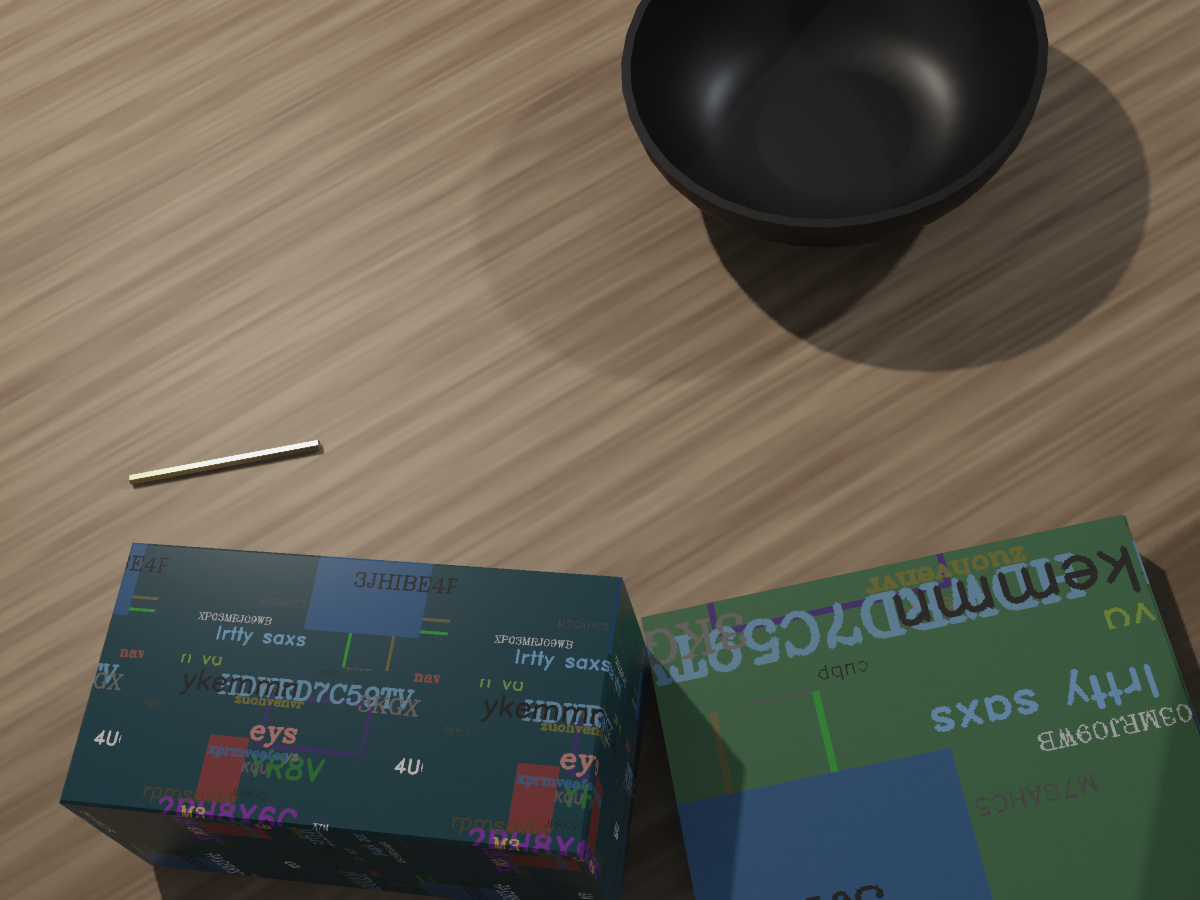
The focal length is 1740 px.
Q1. Where along the depth axis is the box @ <367, 723>, counting from the camera? (Unit: centimeters) No need to be exact. Tell me briefly.
A1. The box @ <367, 723> sits about 44 centimetres away.

Q2. What's the range from the camera to the bowl @ <832, 108>? (Unit: centimeters) No need to be exact. Tell me briefly.
A2. Depth: 59 centimetres.

Q3. Find the depth of the surface at <302, 525>. (Unit: centimeters) No need to be exact. Tell me briefly.
A3. The camera is 55 centimetres from the surface at <302, 525>.

Q4. i need the depth for the surface at <786, 48>
(Unit: centimeters) No need to be exact. Tell me briefly.
A4. About 60 centimetres.

Q5. The surface at <1119, 467> closer than 100 centimetres to the lens? Answer yes or no.
A5. Yes

Q6. how far away is the surface at <1067, 760> from the camera in this shot
(Unit: centimeters) No need to be exact. Tell me briefly.
A6. About 46 centimetres from the camera.

Q7. please estimate depth for the surface at <701, 841>
(Unit: centimeters) No need to be exact. Tell me briefly.
A7. Approximately 46 centimetres.

